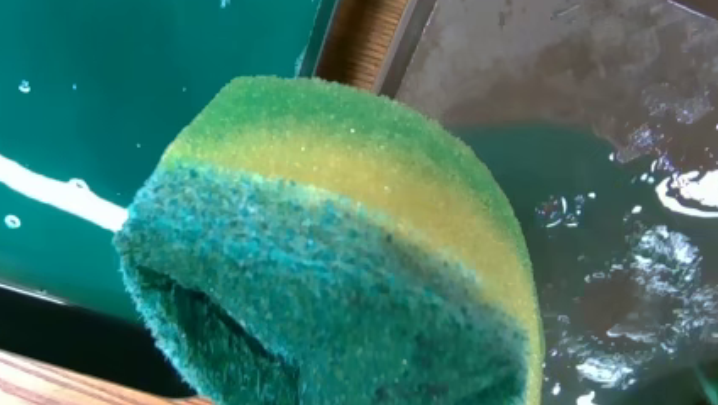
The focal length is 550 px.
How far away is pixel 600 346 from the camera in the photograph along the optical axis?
307mm

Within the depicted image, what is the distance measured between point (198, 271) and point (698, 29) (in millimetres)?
249

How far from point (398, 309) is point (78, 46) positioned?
233 millimetres

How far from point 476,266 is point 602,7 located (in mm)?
205

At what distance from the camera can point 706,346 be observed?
1.004ft

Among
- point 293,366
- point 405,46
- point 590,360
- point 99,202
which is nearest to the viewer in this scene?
point 293,366

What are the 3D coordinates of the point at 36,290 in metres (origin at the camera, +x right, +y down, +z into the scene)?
(-0.175, 0.048, 0.294)

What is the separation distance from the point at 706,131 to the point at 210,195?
260mm

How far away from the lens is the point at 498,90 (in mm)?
248

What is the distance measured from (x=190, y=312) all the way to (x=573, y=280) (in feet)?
0.814

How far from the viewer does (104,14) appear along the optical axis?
234 mm

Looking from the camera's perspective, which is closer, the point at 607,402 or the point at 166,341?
the point at 166,341

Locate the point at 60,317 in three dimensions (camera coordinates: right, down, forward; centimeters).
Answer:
(-16.0, 6.1, 29.1)

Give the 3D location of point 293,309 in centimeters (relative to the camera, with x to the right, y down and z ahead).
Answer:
(-0.8, 1.3, 7.0)

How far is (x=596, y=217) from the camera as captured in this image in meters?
0.274

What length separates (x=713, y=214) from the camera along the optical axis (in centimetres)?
27.3

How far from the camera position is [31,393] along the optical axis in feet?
1.101

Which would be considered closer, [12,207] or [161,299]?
[161,299]

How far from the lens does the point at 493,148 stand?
260mm

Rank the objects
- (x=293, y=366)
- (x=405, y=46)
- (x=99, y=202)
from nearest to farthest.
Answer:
(x=293, y=366) → (x=405, y=46) → (x=99, y=202)

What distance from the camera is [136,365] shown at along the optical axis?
28.5 centimetres

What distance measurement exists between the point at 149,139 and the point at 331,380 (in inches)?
8.59
